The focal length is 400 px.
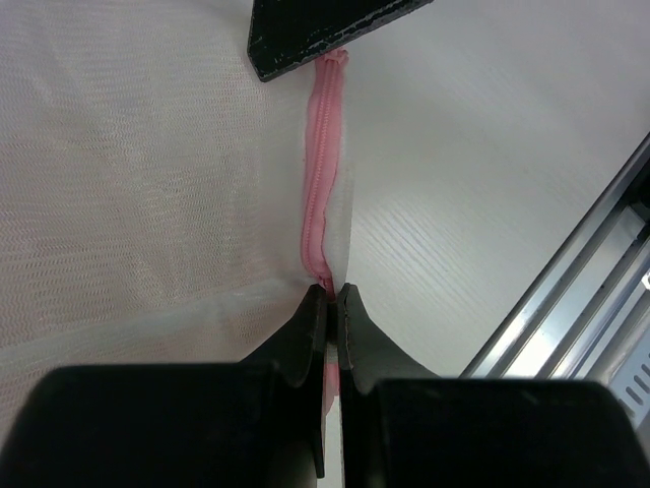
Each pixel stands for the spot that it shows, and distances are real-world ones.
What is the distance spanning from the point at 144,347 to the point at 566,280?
0.29 meters

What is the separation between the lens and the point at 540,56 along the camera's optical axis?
30.6 cm

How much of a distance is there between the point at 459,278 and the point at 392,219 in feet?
0.21

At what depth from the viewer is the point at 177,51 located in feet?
0.82

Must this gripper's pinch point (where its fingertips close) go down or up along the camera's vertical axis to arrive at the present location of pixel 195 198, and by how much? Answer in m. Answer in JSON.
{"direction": "up", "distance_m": 0.047}

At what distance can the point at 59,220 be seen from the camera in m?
0.23

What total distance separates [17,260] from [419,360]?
24.8 cm

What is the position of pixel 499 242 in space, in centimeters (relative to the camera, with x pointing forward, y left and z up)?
(28.6, -12.2, 0.2)

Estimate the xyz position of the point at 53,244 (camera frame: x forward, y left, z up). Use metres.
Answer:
(0.222, 0.157, 0.000)

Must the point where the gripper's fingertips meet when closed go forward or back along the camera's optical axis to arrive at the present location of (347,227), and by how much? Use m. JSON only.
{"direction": "forward", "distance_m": 0.110}

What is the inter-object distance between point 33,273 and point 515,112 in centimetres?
33.6

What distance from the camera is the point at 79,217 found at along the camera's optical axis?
0.747ft

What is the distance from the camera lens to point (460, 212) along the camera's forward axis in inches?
11.09

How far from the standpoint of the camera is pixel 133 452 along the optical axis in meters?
0.03

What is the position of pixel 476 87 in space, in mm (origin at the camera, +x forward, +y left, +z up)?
(293, -109, 116)

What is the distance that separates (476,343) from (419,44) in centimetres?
21.8

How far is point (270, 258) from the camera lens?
252mm

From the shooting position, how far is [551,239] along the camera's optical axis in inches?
11.59

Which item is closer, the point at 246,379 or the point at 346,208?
the point at 246,379

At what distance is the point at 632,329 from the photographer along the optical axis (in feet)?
0.98

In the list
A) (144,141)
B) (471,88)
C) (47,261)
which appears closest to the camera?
(47,261)

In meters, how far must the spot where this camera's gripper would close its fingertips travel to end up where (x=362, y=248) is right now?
0.12

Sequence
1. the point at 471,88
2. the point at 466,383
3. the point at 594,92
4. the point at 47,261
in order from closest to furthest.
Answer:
the point at 466,383 → the point at 47,261 → the point at 471,88 → the point at 594,92

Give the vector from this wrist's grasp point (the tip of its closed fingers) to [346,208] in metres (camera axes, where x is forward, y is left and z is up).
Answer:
(0.107, -0.010, 0.042)

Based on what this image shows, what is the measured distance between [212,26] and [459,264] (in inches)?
9.06

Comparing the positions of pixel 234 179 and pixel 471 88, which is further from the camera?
pixel 471 88

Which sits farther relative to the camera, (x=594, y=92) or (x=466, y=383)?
(x=594, y=92)
